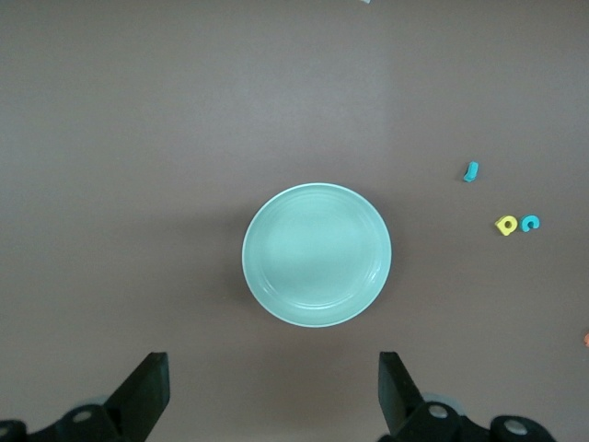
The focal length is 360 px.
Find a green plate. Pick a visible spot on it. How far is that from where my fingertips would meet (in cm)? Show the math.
Where the fingertips would meet: at (274, 359), depth ~ 16.4 cm
Green plate: at (317, 252), depth ~ 48.9 cm
Forward = object depth - fingertip depth = 48.9 - 16.4 = 32.5 cm
Right of the fingertips ~ 3.9 cm
Down from the fingertips ~ -2.4 cm
Total distance = sqrt(forward**2 + right**2 + down**2) = sqrt(32.5**2 + 3.9**2 + (-2.4)**2) = 32.8 cm
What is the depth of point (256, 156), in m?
0.47
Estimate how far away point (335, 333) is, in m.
0.52
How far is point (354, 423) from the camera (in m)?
0.55
